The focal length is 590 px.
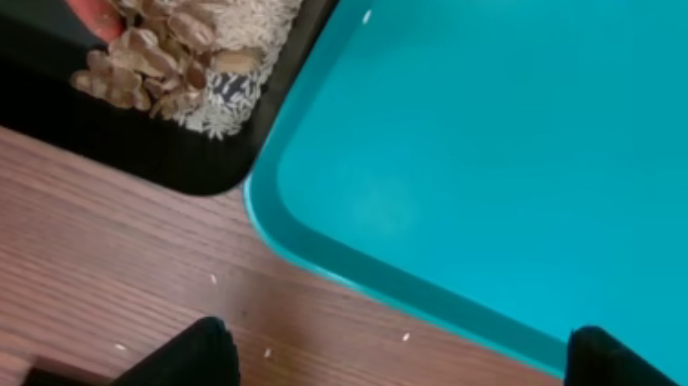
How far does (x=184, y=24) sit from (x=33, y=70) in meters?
0.08

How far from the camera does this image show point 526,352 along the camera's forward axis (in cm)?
35.6

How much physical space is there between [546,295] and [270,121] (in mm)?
194

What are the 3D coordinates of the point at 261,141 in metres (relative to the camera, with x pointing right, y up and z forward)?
(-0.038, 0.024, 0.276)

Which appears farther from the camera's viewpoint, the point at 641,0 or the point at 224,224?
the point at 224,224

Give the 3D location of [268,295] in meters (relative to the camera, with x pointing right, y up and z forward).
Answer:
(-0.042, -0.058, 0.351)

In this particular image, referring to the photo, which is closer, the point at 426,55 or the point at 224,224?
the point at 426,55

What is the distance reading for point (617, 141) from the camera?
29.2cm

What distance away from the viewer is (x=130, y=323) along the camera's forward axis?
0.36m

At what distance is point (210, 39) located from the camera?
0.26m

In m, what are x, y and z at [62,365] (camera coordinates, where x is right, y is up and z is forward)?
(-0.167, -0.102, 0.381)

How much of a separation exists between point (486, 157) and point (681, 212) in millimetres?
119

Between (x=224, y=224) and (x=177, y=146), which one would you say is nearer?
(x=177, y=146)

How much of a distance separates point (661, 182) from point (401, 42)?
16.3 centimetres

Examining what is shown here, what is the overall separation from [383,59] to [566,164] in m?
0.11

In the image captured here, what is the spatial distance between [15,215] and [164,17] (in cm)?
14.7

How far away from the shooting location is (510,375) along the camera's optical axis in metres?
0.38

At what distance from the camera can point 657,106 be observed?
0.922 feet

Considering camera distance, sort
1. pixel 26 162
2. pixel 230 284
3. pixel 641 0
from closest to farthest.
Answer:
pixel 641 0
pixel 26 162
pixel 230 284

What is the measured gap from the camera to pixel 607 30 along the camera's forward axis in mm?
262

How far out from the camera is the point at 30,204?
0.32 m

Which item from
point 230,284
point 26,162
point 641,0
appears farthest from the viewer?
point 230,284

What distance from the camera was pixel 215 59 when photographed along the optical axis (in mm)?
268
